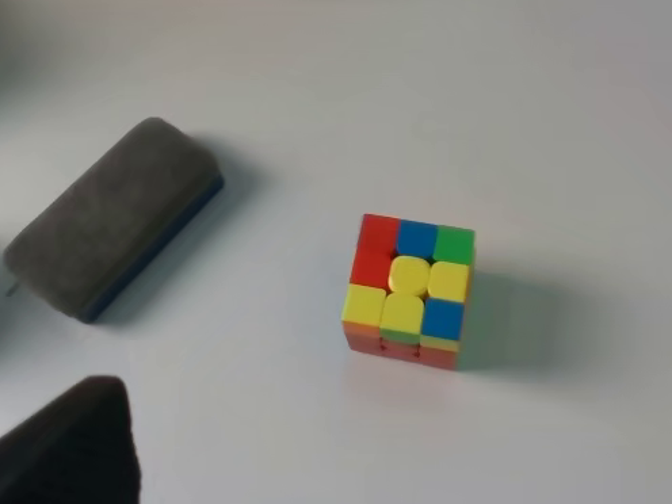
Q: To pick up the grey eraser at pixel (111, 217), how wide is it across? Report lengths in centimeters. Round it. Digits only.
A: 6
Q: Can u tell how long the grey eraser at pixel (111, 217) is
Report lengths in centimeters. Round it. Digits only.
A: 11
